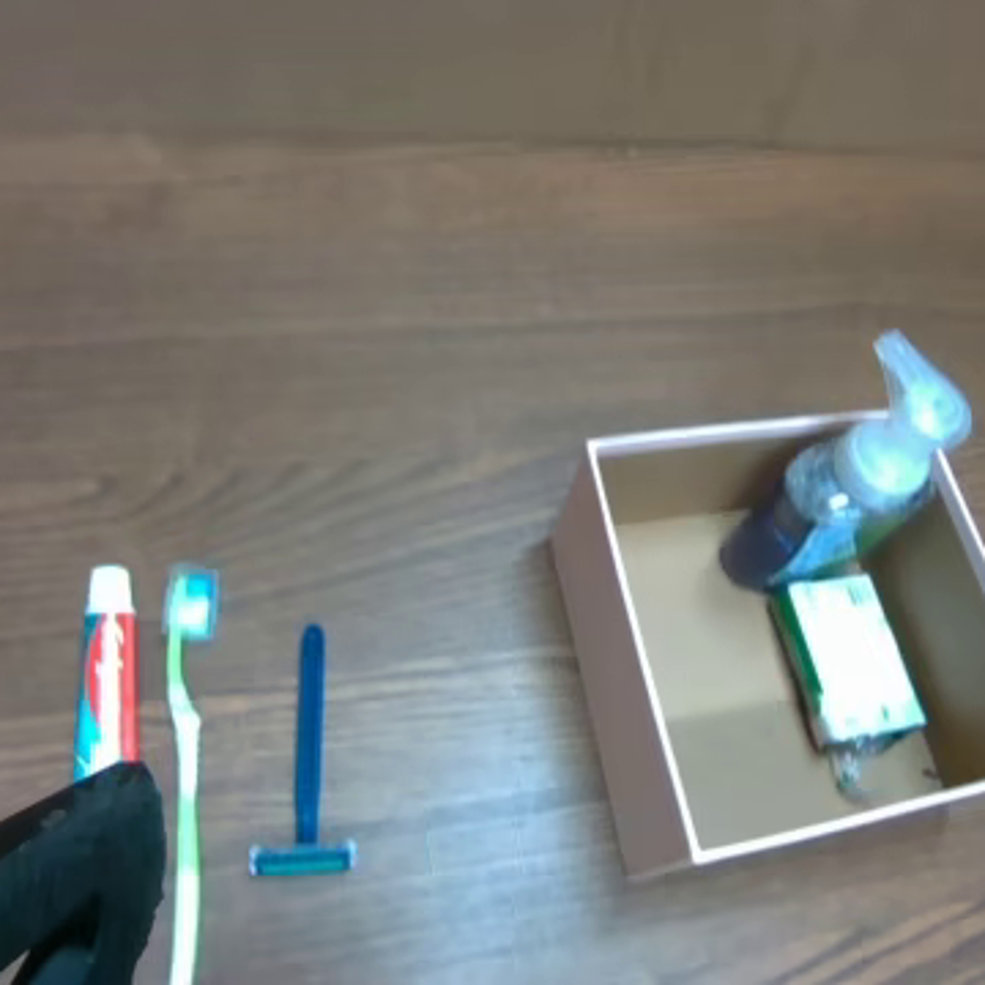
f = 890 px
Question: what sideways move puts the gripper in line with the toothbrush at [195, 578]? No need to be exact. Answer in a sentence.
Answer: My estimate is 0.20m to the left.

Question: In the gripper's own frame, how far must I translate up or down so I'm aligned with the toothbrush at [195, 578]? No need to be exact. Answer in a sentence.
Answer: It's 0.16m down.

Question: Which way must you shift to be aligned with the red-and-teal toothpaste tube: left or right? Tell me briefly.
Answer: From what I can see, left.

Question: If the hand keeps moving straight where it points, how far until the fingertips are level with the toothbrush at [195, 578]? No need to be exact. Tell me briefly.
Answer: 0.30m more.

